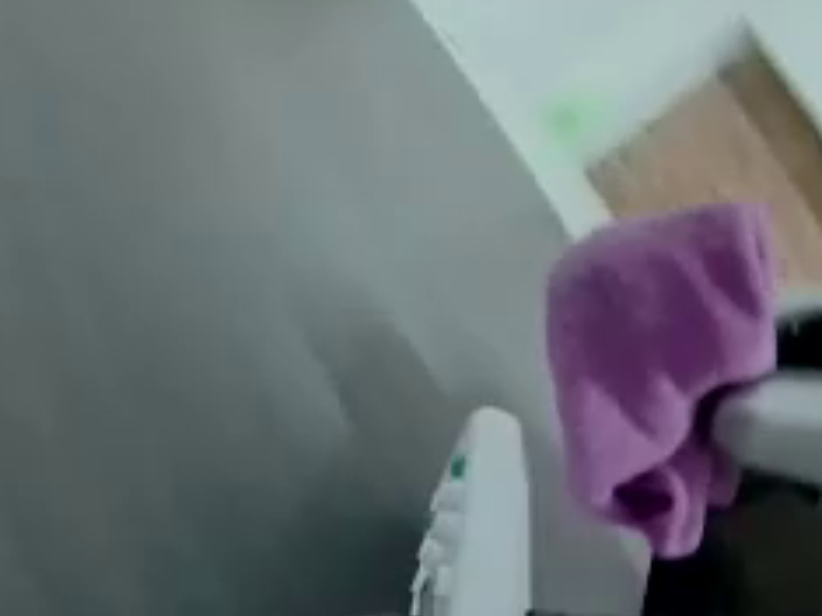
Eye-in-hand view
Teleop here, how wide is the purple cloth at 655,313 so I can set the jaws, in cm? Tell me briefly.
The estimated width of the purple cloth at 655,313 is 5.8 centimetres.
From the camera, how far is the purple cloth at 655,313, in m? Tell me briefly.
The purple cloth at 655,313 lies at roughly 0.134 metres from the camera.
